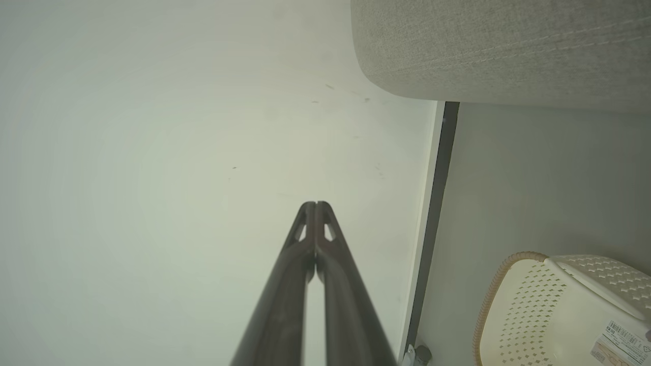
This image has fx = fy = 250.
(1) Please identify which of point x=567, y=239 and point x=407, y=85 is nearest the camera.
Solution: Point x=407, y=85 is closer to the camera.
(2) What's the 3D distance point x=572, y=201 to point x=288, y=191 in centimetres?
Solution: I'd say 57.5 cm.
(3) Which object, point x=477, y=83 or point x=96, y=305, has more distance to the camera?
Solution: Point x=96, y=305 is further away.
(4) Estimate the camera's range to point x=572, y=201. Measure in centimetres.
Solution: 39.6 cm from the camera.
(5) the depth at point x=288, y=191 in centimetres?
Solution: Depth: 65.9 cm.
